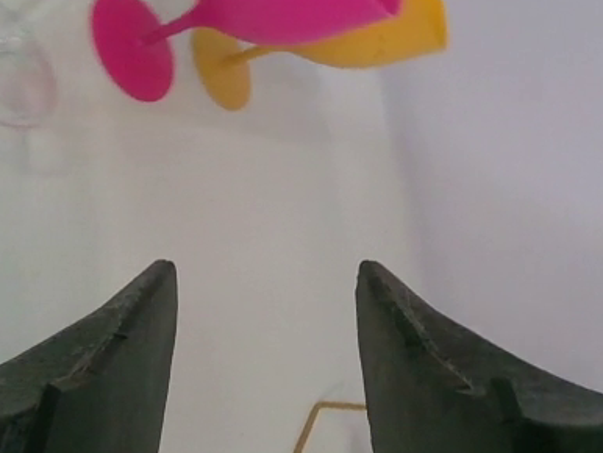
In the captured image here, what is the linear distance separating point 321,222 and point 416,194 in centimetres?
27.8

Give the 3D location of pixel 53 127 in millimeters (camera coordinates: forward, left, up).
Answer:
(314, 131, 52)

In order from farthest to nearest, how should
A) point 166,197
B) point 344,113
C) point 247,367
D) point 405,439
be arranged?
point 344,113
point 247,367
point 166,197
point 405,439

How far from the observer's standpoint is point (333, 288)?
1.866 ft

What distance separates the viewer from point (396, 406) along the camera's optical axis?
105 mm

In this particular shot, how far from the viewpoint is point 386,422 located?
113 mm

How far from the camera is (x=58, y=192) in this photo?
0.309 m

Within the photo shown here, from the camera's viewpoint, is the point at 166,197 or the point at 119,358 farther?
the point at 166,197

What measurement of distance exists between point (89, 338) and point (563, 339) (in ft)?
2.386

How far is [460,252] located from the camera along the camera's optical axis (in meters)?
0.785

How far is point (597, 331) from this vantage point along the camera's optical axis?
2.331 feet

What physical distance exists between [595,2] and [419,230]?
34.1 centimetres

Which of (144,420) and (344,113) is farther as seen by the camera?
(344,113)

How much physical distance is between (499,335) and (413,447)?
71.1cm

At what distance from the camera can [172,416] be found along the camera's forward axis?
355 millimetres

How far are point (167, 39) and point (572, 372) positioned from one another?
1.939 feet

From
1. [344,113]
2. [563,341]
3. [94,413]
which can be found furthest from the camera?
[563,341]

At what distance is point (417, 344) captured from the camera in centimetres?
9.5

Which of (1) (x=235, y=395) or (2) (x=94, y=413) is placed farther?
(1) (x=235, y=395)

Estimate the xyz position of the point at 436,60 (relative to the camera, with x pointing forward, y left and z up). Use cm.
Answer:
(79.9, -17.7, 21.8)

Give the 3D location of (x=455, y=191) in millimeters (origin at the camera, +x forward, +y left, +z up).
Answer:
(788, -196, 45)

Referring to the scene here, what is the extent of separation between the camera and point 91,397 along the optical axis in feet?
0.249

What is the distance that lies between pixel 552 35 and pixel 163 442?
646 millimetres
